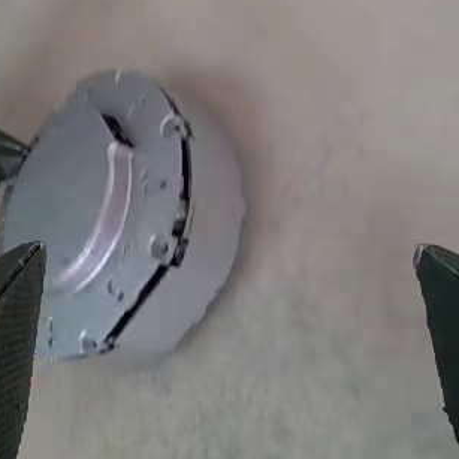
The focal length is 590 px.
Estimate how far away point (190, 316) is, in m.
0.173
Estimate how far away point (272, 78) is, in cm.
18.6
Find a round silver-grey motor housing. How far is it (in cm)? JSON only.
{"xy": [127, 187], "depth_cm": 16.9}
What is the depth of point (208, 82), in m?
0.204
